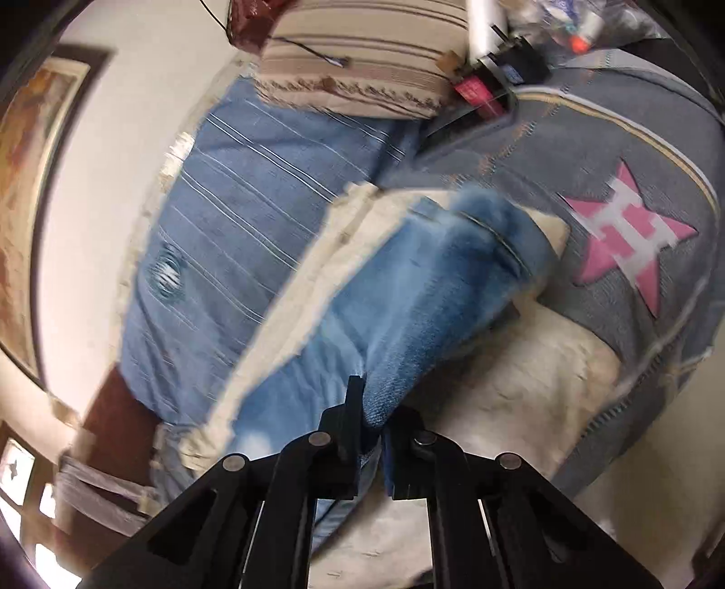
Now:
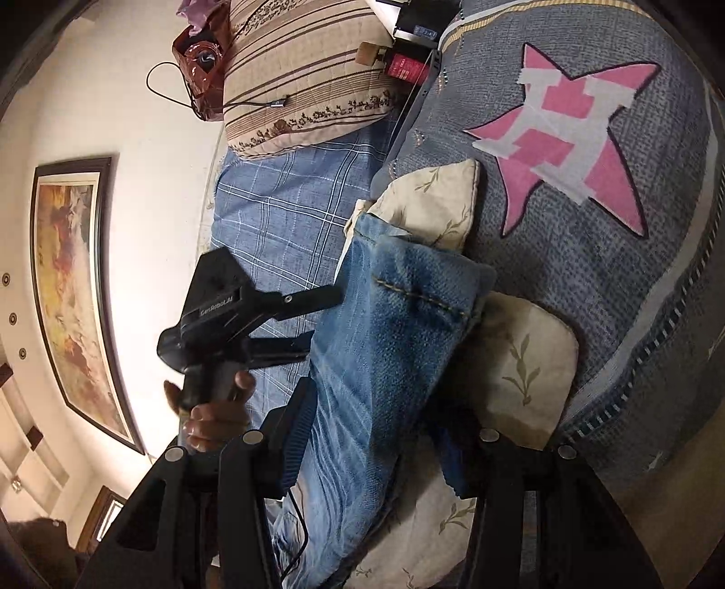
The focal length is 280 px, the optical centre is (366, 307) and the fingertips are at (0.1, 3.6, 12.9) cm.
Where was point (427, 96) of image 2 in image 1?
[499, 132]
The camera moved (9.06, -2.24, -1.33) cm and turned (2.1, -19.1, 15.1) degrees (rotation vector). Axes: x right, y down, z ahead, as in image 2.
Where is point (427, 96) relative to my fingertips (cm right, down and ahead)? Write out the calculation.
Match in image 1: (499, 132)
Lens distortion: too large to triangulate
Depth by eye ≈ 17.6 cm
Right of the camera ≈ 5.0 cm
Down from the camera ≈ -17.2 cm
From the fingertips = (right, down, depth) − fingertips = (5.0, -17.2, 17.6) − (0.1, 3.6, 12.9) = (4.9, -20.8, 4.7) cm
Between the fingers? no
